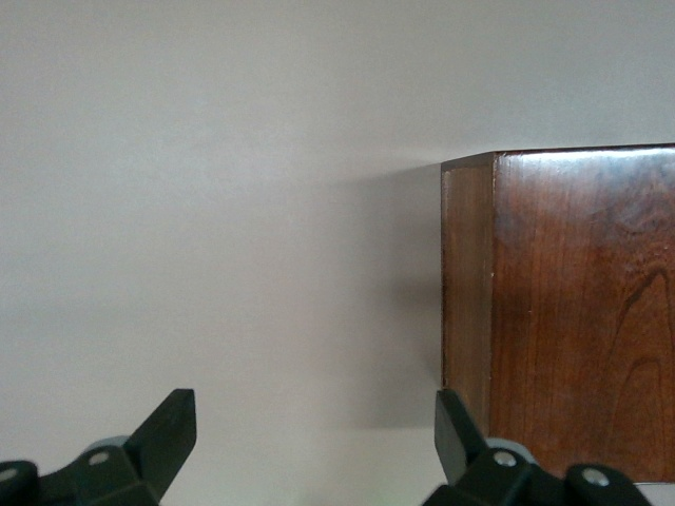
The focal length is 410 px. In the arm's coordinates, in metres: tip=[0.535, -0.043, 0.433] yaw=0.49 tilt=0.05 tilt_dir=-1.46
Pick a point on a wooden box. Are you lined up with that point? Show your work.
Wooden box: at (559, 236)
Going straight down, the gripper lands at: (340, 258)
Error right in the picture ≈ 0.211 m
Error up in the picture ≈ 0.049 m
Picture right, in the arm's axes = (cos(yaw), sin(yaw)) = (cos(0.49), sin(0.49)) = (0.882, 0.471)
Picture up, in the arm's axes = (-sin(yaw), cos(yaw)) = (-0.471, 0.882)
Move = error right · picture right + error up · picture up = 0.211 · (0.882, 0.471) + 0.049 · (-0.471, 0.882) = (0.163, 0.143) m
Goal = tip + move = (0.535, -0.043) + (0.163, 0.143) = (0.698, 0.100) m
Length of the move = √(0.163² + 0.143²) = 0.217 m
Lined up (within 0.02 m)? 0.217 ≥ 0.02, so no
